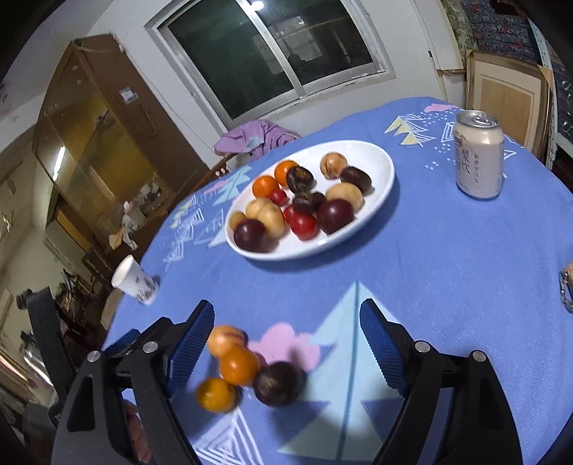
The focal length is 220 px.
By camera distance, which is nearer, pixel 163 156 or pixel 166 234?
pixel 166 234

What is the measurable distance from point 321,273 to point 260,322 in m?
0.084

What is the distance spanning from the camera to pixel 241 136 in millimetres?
1042

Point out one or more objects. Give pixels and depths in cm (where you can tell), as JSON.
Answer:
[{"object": "drink can", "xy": [478, 154]}, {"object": "paper cup", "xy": [134, 281], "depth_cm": 33.4}, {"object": "dark plum", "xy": [278, 383], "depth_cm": 14.8}, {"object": "white oval plate", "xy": [380, 186]}]

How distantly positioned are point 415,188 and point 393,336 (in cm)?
23.0

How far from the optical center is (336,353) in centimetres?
16.6

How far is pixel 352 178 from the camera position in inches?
9.77

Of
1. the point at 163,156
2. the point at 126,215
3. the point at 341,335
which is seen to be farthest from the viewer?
the point at 126,215

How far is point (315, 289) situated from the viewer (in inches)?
8.70

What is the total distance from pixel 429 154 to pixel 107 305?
226.7cm

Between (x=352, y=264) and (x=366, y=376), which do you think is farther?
(x=352, y=264)

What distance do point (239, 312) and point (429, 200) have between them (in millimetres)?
262

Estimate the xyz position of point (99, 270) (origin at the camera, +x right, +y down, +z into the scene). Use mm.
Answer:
(-1697, 236, 1428)

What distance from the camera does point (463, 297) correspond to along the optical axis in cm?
13.7

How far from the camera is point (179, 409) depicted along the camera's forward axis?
18.3 cm

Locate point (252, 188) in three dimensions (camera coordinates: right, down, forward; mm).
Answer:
(-61, -95, 365)

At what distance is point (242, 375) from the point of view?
16.1 cm

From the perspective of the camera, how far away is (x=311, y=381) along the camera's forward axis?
158 millimetres
